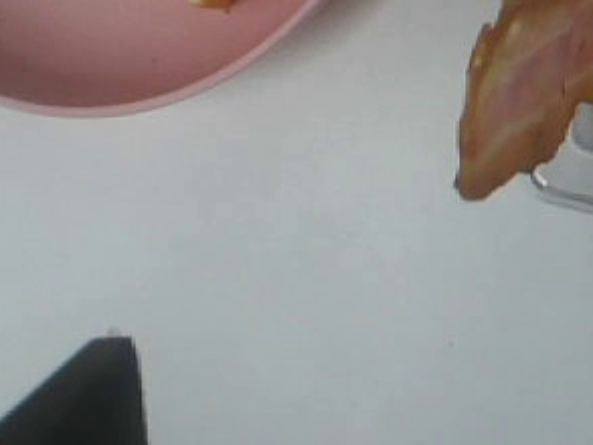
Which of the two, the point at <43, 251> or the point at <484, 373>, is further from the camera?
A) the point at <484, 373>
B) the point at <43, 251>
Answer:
B)
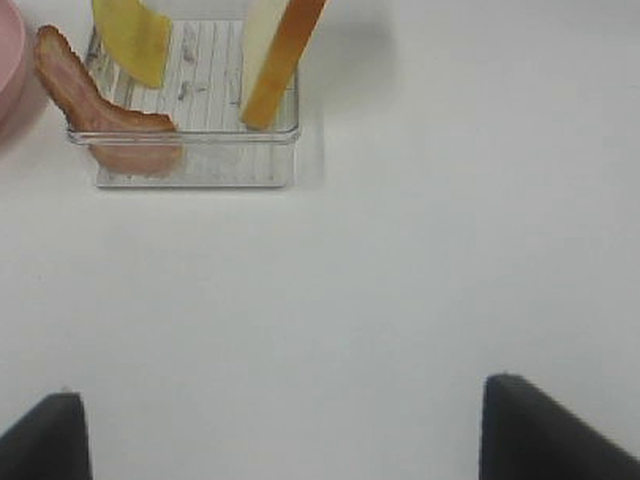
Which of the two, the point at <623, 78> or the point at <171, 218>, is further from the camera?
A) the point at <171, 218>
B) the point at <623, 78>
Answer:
B)
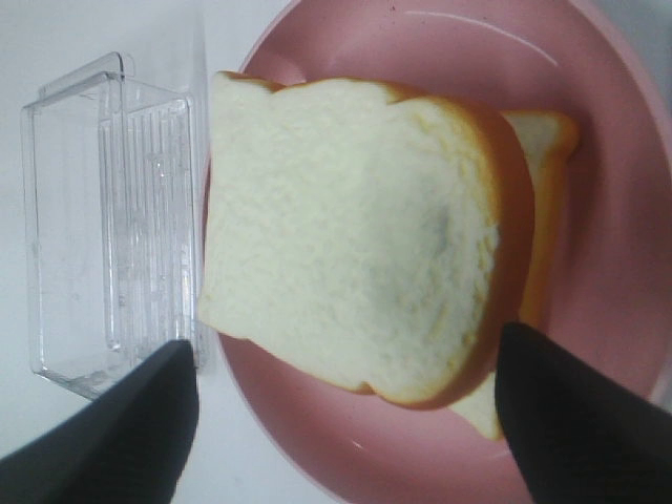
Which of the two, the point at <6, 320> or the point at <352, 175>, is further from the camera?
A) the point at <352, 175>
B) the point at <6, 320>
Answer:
B)
